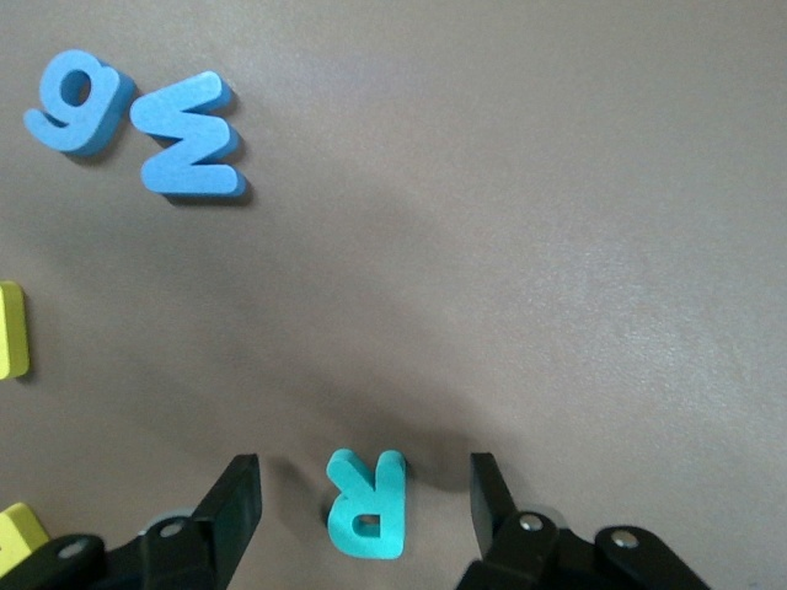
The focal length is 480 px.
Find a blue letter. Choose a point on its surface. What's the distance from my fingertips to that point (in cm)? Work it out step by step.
Where the fingertips would meet: at (365, 470), depth ≈ 16.4 cm
Blue letter: at (170, 113), depth ≈ 15.0 cm
Forward = object depth - fingertip depth = 15.0 - 16.4 = -1.4 cm
Right of the fingertips ≈ -6.1 cm
Down from the fingertips ≈ -11.8 cm
Straight-line distance = sqrt(forward^2 + right^2 + down^2) = sqrt((-1.4)^2 + (-6.1)^2 + (-11.8)^2) = 13.4 cm
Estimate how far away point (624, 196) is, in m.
0.150
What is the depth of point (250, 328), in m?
0.160
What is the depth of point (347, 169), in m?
0.155
